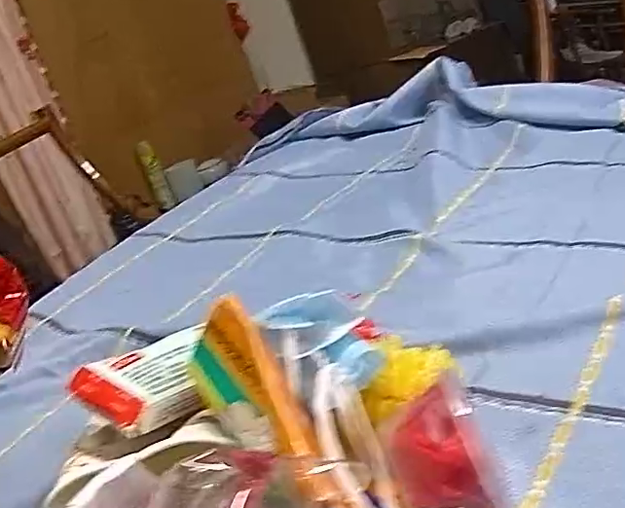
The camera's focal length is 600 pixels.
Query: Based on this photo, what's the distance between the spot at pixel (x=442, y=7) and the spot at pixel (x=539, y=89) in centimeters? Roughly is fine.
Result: 237 cm
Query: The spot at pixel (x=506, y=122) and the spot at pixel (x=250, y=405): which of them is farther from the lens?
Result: the spot at pixel (x=506, y=122)
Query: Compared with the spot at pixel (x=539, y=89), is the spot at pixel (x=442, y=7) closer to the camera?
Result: no
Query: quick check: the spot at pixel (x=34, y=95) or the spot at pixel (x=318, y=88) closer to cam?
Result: the spot at pixel (x=34, y=95)
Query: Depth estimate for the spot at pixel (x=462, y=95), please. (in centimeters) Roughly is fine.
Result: 72 cm
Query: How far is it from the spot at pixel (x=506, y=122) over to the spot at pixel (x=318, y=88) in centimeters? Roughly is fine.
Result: 204 cm
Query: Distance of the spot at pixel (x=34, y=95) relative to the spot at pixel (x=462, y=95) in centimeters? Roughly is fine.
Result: 164 cm
